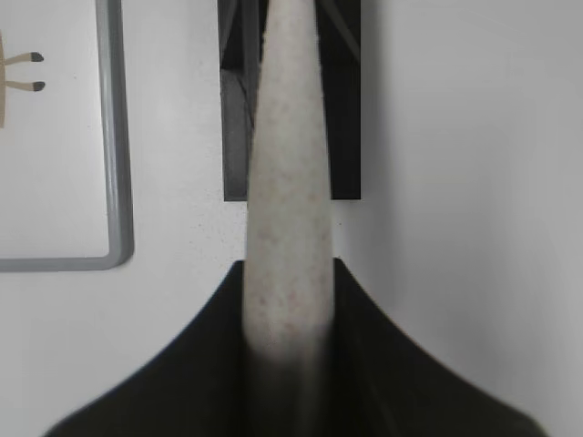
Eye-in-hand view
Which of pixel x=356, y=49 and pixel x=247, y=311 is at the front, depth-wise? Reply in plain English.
The nearer to the camera, of pixel x=356, y=49 and pixel x=247, y=311, is pixel x=247, y=311.

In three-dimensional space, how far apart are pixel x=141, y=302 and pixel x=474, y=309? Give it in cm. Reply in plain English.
Taking depth into account, pixel x=141, y=302 and pixel x=474, y=309 are 19.4 centimetres apart.

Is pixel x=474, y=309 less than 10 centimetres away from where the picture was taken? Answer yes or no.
No

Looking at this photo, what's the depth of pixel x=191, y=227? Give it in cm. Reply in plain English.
From the lens, pixel x=191, y=227 is about 26.0 centimetres away.

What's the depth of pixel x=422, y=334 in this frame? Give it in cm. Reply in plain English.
In camera coordinates, pixel x=422, y=334 has a depth of 26.3 centimetres.

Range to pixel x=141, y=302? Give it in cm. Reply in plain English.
Looking through the camera, pixel x=141, y=302 is about 26.4 centimetres away.

